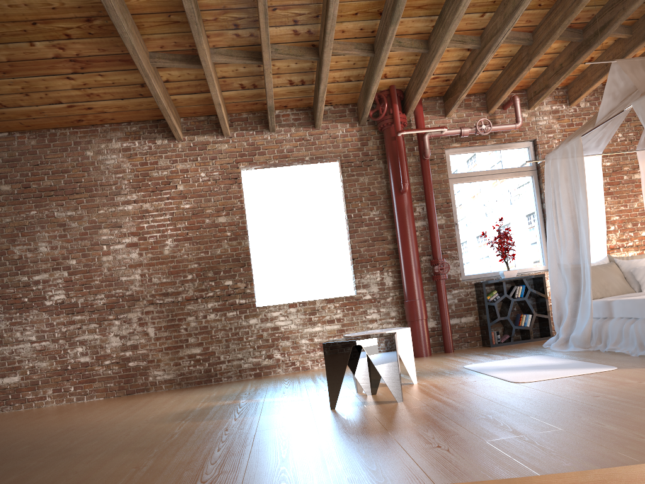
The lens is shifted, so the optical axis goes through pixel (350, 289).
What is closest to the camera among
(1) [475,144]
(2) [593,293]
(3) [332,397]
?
(3) [332,397]

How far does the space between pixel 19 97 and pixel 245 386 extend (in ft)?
13.0

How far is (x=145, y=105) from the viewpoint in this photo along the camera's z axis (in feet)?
21.5

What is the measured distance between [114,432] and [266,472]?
86.6 inches

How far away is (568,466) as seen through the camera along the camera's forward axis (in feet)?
7.06

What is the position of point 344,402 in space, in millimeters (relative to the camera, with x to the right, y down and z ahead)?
(-42, 867, 4292)

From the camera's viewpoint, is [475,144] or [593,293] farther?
[475,144]

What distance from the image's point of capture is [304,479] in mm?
2407

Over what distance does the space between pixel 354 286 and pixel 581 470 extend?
534 cm

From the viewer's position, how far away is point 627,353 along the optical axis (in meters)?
4.88

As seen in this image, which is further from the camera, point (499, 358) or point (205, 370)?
point (205, 370)

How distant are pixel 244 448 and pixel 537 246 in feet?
18.5

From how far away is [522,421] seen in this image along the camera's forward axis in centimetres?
296

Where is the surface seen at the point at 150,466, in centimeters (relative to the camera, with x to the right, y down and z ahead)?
(-108, 95, 302)

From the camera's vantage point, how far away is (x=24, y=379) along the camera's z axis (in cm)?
668

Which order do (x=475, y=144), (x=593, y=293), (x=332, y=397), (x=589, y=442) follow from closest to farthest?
1. (x=589, y=442)
2. (x=332, y=397)
3. (x=593, y=293)
4. (x=475, y=144)

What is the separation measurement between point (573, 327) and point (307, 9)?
161 inches

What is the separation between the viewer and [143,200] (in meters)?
6.93

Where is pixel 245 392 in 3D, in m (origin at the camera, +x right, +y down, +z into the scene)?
(-1.06, 1.04, 5.63)

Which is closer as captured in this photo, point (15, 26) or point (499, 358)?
point (15, 26)

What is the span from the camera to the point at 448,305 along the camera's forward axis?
711 cm

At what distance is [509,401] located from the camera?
3.54 metres

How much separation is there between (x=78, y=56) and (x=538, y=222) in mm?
5823
